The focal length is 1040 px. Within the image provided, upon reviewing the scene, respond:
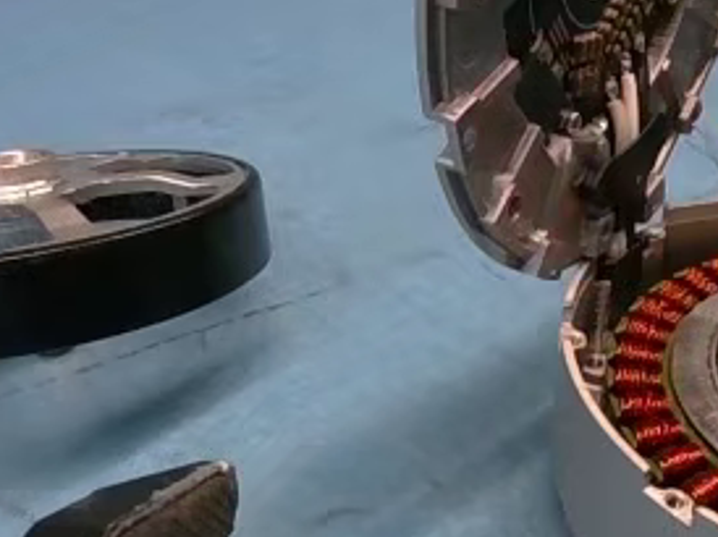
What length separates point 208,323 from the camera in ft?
0.68

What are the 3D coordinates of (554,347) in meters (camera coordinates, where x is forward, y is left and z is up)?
(0.199, -0.038, -0.015)

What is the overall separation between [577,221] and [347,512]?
0.193ft

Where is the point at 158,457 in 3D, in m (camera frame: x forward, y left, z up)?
(0.177, 0.034, -0.032)

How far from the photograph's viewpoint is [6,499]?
0.17 m

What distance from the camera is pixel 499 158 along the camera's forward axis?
0.439 ft

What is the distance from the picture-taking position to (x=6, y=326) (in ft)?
0.52

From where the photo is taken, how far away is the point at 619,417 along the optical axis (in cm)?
14.6

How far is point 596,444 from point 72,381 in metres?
0.10

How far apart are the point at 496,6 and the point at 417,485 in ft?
0.27

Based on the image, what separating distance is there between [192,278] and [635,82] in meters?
0.08

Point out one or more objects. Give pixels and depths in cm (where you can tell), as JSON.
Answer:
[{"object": "rotor", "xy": [3, 247]}, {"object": "upright lid", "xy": [588, 3], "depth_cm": 15.0}]

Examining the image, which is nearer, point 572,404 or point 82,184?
point 572,404

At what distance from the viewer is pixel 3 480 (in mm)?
173

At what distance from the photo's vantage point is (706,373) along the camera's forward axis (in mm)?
150

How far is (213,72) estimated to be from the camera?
0.31 meters

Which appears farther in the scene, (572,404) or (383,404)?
(383,404)
